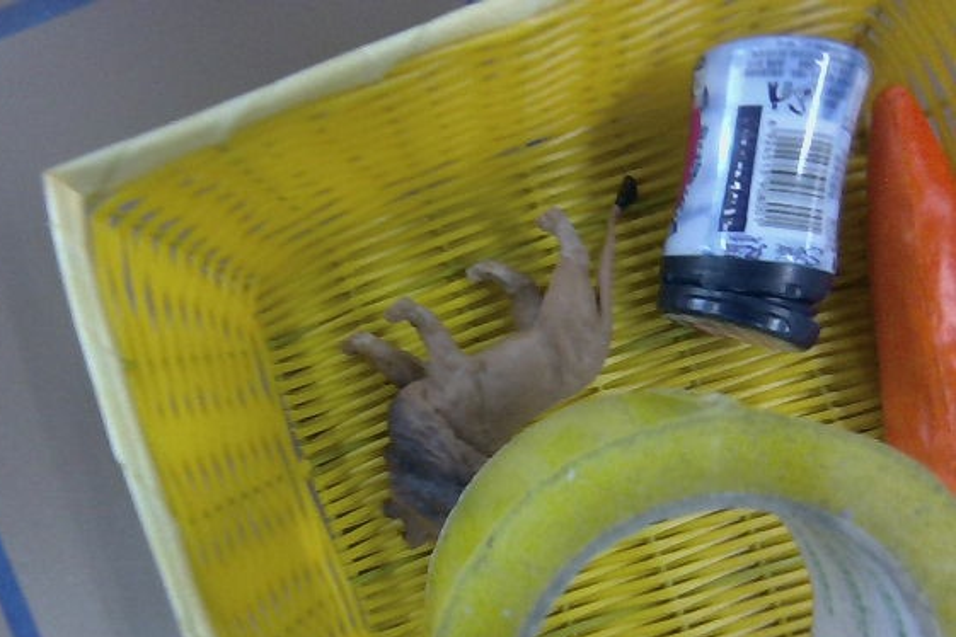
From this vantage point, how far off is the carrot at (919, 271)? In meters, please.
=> about 0.239 meters
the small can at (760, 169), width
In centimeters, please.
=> about 4.3 centimeters
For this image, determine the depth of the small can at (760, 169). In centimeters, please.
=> about 22.2 centimeters
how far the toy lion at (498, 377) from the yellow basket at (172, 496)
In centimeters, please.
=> about 10.2 centimeters
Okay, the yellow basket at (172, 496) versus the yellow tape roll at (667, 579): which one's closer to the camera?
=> the yellow basket
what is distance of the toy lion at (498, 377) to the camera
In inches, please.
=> about 9.5 inches
